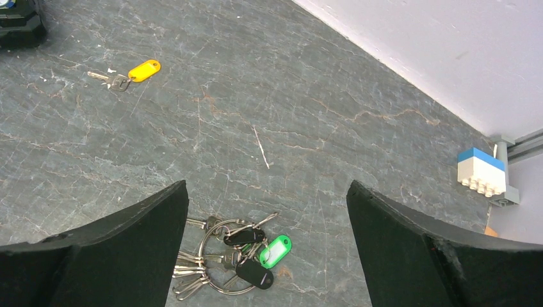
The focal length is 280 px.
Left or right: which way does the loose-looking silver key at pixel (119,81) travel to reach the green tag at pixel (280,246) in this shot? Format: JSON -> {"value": "right"}
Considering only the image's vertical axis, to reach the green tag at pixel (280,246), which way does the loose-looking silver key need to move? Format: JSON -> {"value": "down"}
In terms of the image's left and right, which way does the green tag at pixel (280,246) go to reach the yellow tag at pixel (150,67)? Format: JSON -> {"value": "left"}
